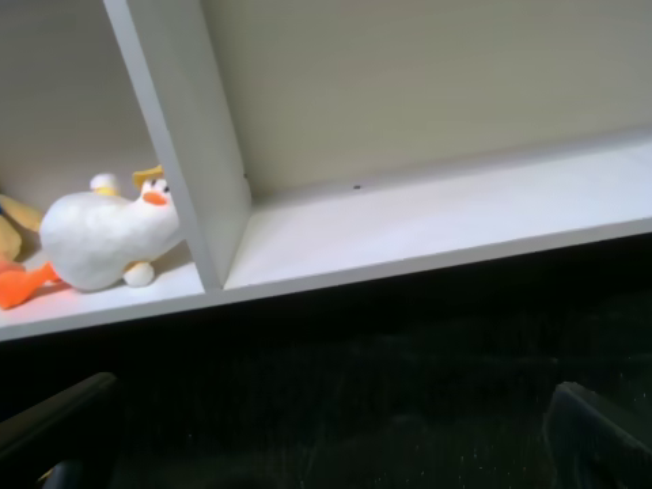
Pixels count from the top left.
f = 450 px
the divider @ <182, 136> depth (from camera) (cm): 29.6
farther item, the spot at pixel <314, 135> vs the spot at pixel <462, 374>: spot at pixel <314, 135>
depth reading for the spot at pixel <166, 174> (cm): 28.4
the divider @ <182, 136> distance from the spot at pixel <588, 408> (cm): 27.8
direct distance the spot at pixel <314, 135>–the spot at pixel <476, 158> (cm): 17.4
depth to the spot at pixel <588, 408> (cm): 8.1
distance between the spot at pixel <71, 220> and the spot at pixel <462, 374> (cm): 30.7
